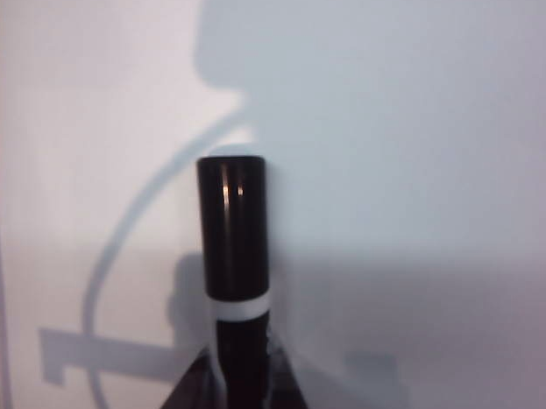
- As seen in the photo, which lies farther from the camera: the spot at pixel (141, 371) or the spot at pixel (308, 90)? Use a full sentence.
- Given the spot at pixel (141, 371) and the spot at pixel (308, 90), the farther one from the lens is the spot at pixel (141, 371).
- I'd like to know the distance between the spot at pixel (18, 383) and the spot at pixel (141, 371). Reply in plain English.
- Straight-line distance, the spot at pixel (18, 383) to the spot at pixel (141, 371): 4 centimetres.
- Estimate how far from the lens the spot at pixel (459, 116) is. Use a full sentence.
- From the look of it, the spot at pixel (459, 116) is 9 centimetres from the camera.
